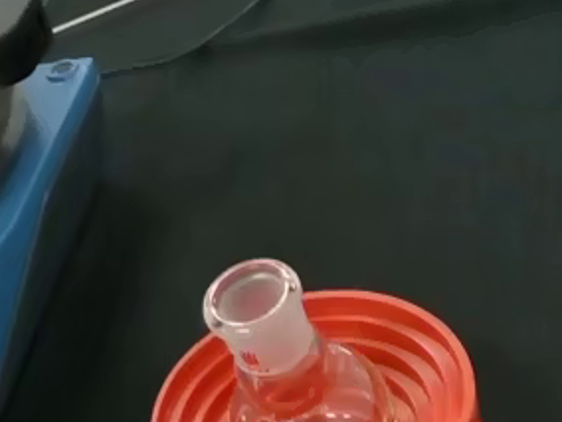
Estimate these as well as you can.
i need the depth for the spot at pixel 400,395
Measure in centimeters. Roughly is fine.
36 centimetres.
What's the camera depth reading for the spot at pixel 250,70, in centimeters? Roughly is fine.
59 centimetres.
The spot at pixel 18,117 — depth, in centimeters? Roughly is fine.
47 centimetres.
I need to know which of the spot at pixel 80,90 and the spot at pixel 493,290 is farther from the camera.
The spot at pixel 80,90.
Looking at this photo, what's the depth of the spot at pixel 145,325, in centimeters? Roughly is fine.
46 centimetres.
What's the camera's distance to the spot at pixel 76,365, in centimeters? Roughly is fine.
45 centimetres.
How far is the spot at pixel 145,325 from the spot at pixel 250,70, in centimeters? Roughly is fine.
18 centimetres.
